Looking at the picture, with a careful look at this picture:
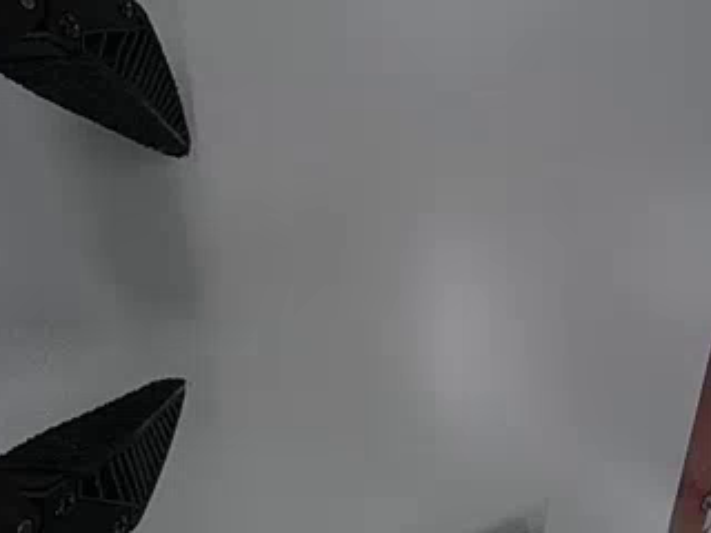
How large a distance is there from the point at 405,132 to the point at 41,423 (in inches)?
7.60

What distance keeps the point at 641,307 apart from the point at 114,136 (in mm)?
370

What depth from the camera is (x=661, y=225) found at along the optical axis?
34.4 cm

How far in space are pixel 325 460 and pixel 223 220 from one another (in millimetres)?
143

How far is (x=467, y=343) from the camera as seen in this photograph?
0.28m

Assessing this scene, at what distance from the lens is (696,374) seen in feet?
1.46

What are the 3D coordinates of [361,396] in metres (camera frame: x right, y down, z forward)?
(0.003, 0.070, 0.258)

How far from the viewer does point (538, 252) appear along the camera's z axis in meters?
0.29

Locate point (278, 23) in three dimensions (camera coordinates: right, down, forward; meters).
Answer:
(-0.029, -0.093, 0.185)

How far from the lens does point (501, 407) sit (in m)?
0.32

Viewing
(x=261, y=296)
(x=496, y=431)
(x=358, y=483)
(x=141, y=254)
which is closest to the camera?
(x=141, y=254)

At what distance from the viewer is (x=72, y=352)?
0.19 m

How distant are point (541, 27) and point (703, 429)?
10.000 ft

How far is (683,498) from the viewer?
2648 millimetres

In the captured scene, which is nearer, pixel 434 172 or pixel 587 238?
pixel 434 172

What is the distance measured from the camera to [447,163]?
0.24 m

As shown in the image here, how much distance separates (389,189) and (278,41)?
0.265ft

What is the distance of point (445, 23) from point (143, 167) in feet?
0.48

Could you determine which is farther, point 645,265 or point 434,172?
point 645,265

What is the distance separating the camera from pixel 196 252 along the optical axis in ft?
0.64

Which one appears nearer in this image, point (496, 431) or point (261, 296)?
point (261, 296)

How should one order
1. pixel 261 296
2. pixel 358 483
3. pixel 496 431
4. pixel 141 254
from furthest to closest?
1. pixel 496 431
2. pixel 358 483
3. pixel 261 296
4. pixel 141 254

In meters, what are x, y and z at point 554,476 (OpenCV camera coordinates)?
(0.159, 0.168, 0.377)
